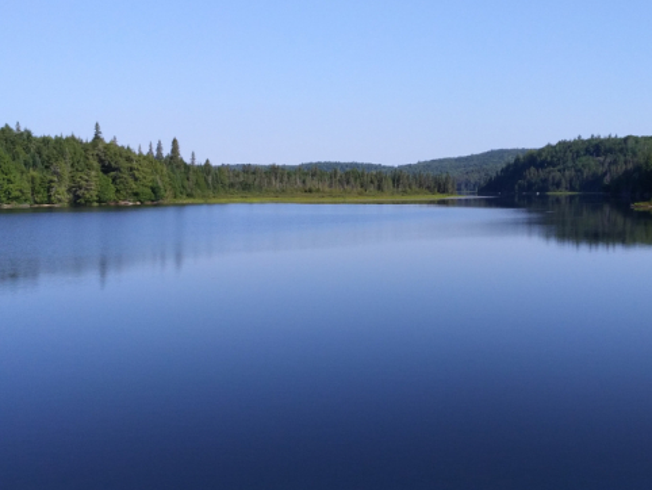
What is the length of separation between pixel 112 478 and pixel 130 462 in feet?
1.77

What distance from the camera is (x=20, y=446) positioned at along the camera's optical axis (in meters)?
11.3

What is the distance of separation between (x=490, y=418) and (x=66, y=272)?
23767mm

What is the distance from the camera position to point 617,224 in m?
60.3

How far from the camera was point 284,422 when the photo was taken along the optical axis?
39.0 ft

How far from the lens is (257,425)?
11783 millimetres

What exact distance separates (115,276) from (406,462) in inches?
878

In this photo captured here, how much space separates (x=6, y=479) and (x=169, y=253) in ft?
96.1

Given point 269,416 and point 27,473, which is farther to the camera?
point 269,416

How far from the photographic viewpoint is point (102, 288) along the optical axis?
26.7m

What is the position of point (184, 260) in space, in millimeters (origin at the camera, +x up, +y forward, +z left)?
(-820, 36004, 7126)

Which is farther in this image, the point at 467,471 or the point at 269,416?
the point at 269,416

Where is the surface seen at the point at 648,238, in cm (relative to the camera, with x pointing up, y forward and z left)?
(42, 4499, -2191)

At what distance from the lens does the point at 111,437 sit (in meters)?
11.5

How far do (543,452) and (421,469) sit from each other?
1.98 meters

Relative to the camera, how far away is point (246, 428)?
11.7 meters

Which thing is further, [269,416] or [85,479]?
[269,416]

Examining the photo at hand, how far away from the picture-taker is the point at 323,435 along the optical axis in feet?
36.8

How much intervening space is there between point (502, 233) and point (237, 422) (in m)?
43.2

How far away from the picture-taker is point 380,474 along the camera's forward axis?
31.6 feet

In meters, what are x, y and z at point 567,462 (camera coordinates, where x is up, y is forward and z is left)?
(-3.21, 9.81, -3.57)
